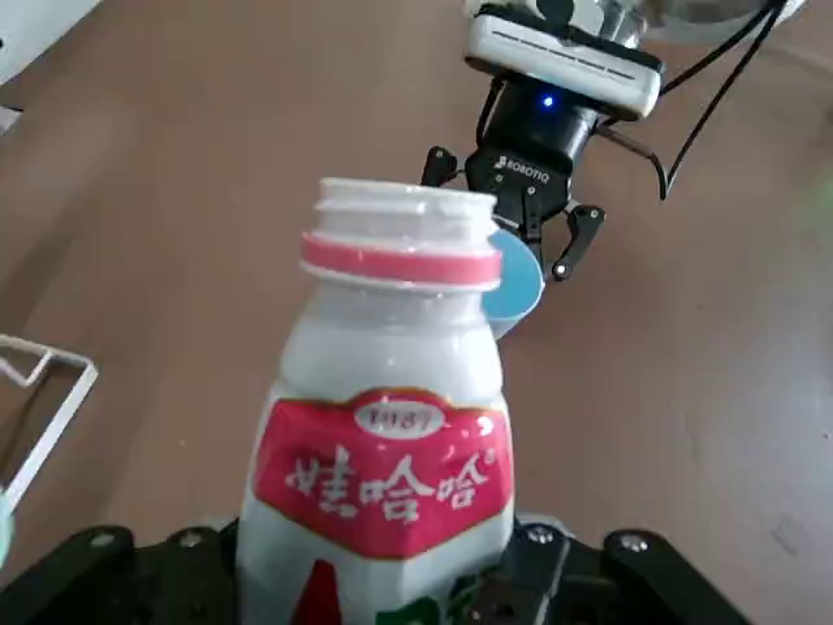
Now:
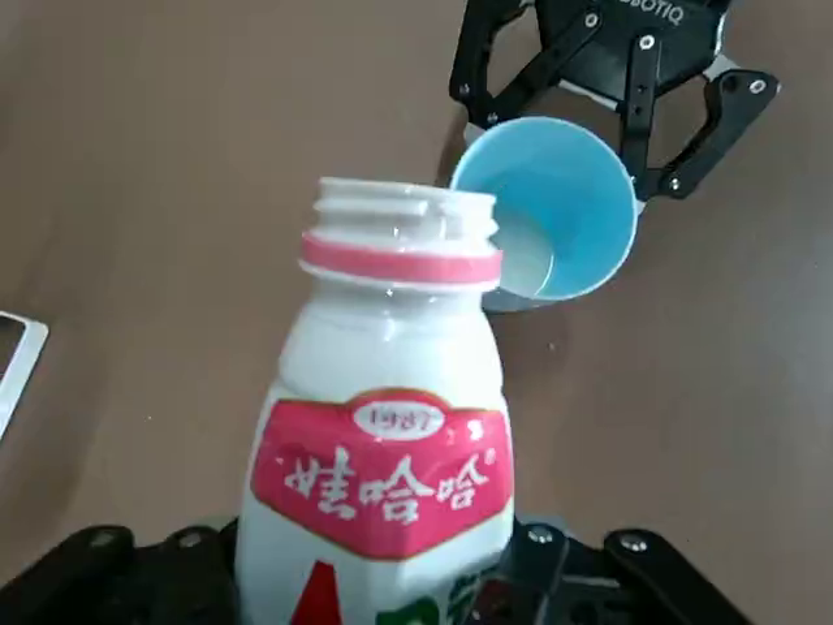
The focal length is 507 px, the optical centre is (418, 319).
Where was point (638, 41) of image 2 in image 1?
[526, 189]
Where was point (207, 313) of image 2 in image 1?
[233, 361]
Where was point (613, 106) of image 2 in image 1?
[517, 226]
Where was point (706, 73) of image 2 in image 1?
[566, 209]
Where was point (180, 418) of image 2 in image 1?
[208, 442]
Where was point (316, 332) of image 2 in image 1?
moved
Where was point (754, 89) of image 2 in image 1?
[593, 215]
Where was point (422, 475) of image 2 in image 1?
moved
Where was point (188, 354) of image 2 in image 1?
[216, 392]
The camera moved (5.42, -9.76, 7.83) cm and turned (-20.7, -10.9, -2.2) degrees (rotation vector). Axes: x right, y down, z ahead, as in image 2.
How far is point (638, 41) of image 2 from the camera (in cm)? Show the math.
Same point in image 1: (526, 189)
Lens distortion: small
Corrected for the turn = (526, 189) rotated by (20.7, 10.9, 2.2) degrees = (676, -49)
Shift in y = -49 − 41 = -90 px
Pixels from centre = -49 − 319 = -368 px
Depth = (focal length × move down − pixels from centre × move ahead) ÷ shift = (507 × (-9.76) − (-368) × 7.83) ÷ (-90) = (-4948.32 − (-2881.44)) ÷ (-90) = -2066.88 ÷ (-90) = 23.0 cm
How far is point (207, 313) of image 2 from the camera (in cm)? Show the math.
Same point in image 1: (233, 361)
Lens distortion: small
Corrected for the turn = (233, 361) rotated by (20.7, 10.9, 2.2) degrees = (335, 171)
Shift in y = 171 − 313 = -142 px
Pixels from centre = 171 − 319 = -148 px
Depth = (focal length × move down − pixels from centre × move ahead) ÷ shift = (507 × (-9.76) − (-148) × 7.83) ÷ (-142) = (-4948.32 − (-1158.84)) ÷ (-142) = -3789.48 ÷ (-142) = 26.7 cm
